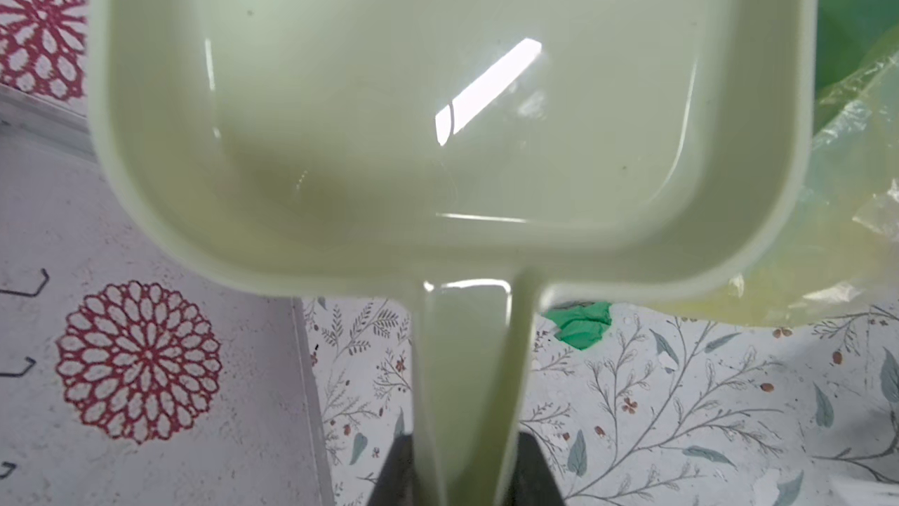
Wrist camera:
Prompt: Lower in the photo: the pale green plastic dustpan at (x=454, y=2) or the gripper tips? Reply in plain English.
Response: The gripper tips are lower in the photo.

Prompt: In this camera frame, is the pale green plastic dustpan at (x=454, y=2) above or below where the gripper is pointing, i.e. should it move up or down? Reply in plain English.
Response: Head up to aim at the pale green plastic dustpan at (x=454, y=2).

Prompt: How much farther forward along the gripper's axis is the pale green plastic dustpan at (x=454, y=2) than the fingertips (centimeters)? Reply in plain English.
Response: Around 3.7 centimetres to go.

